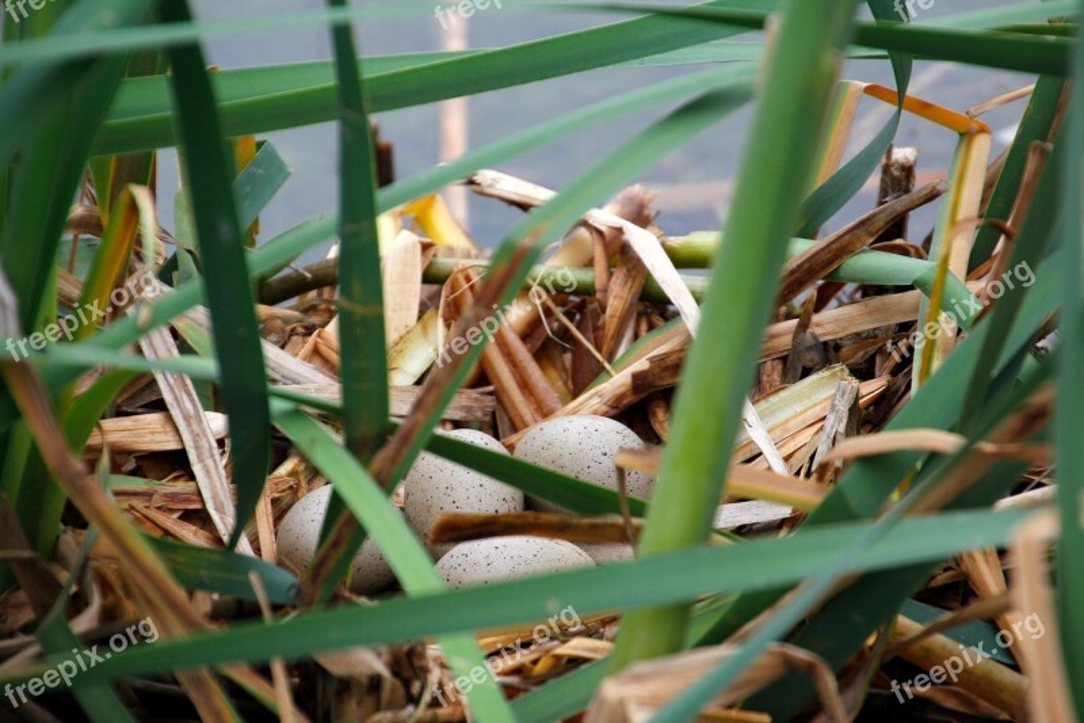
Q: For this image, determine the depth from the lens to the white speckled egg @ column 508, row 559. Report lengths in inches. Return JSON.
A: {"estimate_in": 25.2}
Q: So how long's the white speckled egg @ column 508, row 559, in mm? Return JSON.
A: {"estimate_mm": 55}
